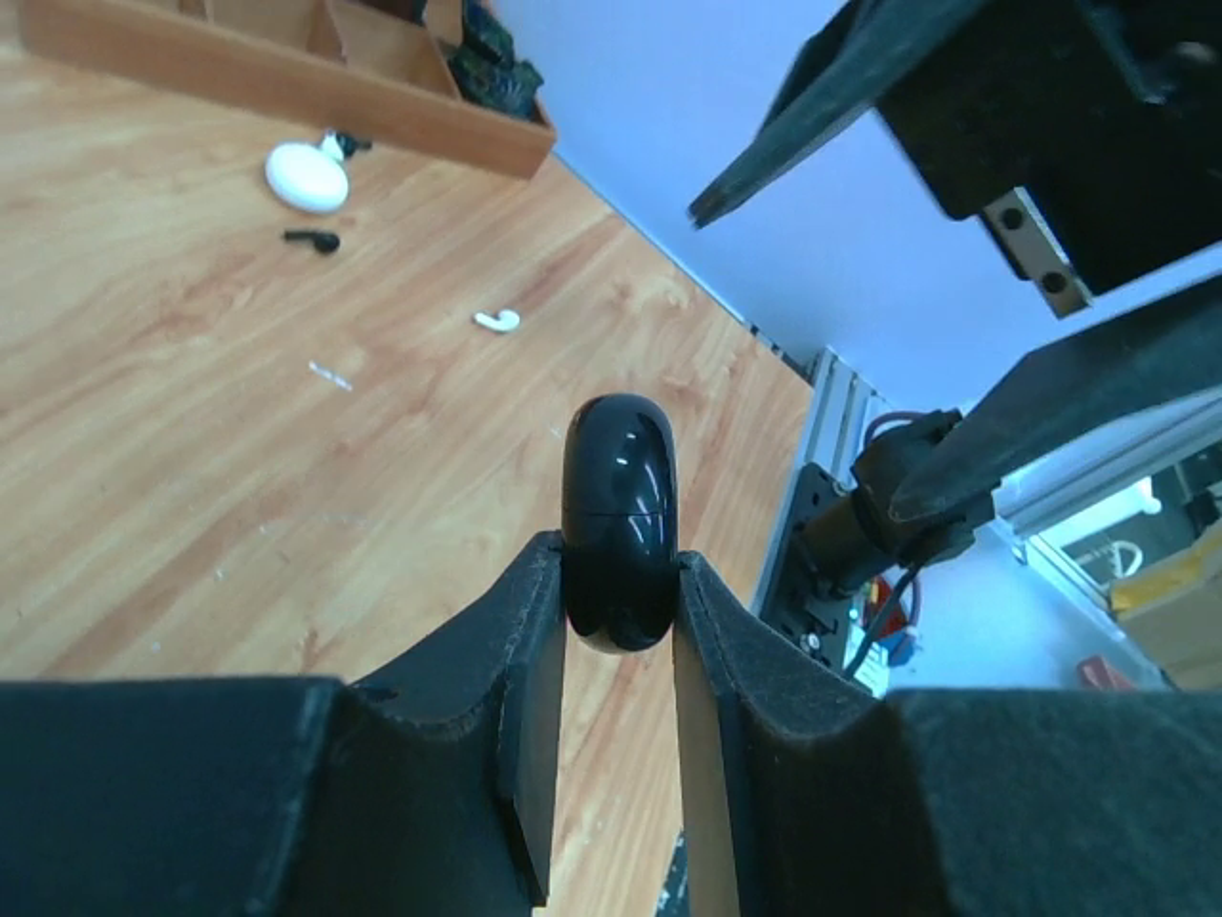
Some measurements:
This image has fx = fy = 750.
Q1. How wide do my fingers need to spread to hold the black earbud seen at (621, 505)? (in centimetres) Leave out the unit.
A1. 2.0

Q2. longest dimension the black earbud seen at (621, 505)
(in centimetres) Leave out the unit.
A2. 4.5

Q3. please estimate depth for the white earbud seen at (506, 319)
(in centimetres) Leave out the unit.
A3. 51.7

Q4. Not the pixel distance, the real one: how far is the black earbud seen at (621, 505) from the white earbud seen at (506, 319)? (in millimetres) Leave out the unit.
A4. 416

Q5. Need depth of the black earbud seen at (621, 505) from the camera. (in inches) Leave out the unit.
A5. 4.8

